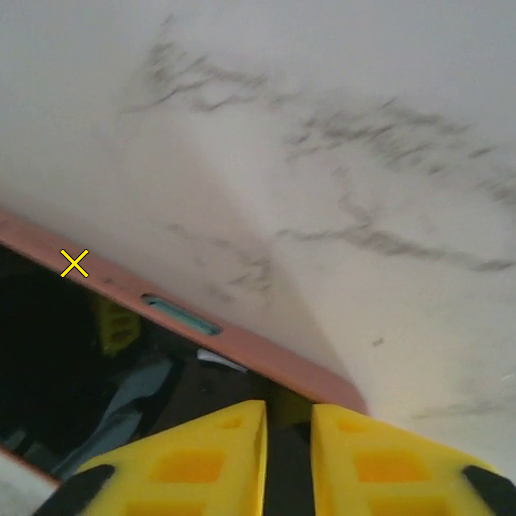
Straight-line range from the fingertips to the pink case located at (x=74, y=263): 64 mm.
